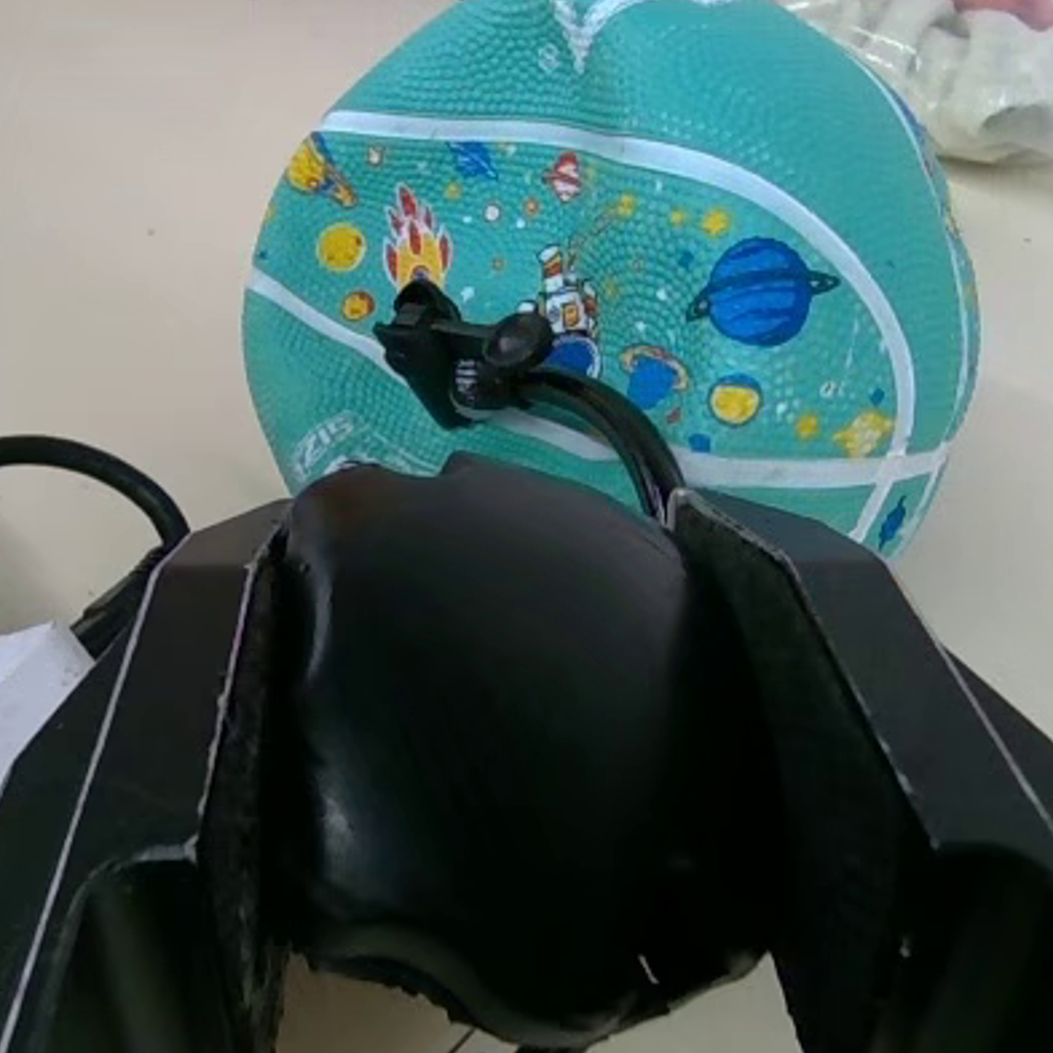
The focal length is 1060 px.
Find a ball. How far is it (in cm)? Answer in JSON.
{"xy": [617, 151], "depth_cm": 21.6}
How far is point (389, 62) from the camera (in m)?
0.249
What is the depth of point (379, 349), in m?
0.240
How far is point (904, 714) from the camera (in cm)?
6.1
